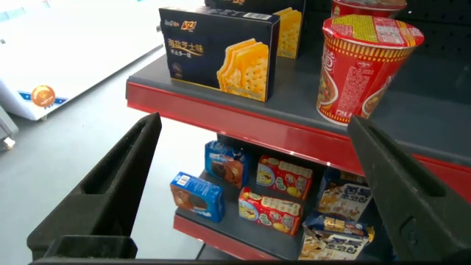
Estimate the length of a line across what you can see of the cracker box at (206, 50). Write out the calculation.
Physical span: about 13.9 cm
Opposite edges: (165, 45), (275, 59)
Span in pixels = sqrt((275 - 165)^2 + (59 - 45)^2) = 111 px
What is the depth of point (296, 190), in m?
0.61
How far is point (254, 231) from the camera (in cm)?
55.7
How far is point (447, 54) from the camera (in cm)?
40.3
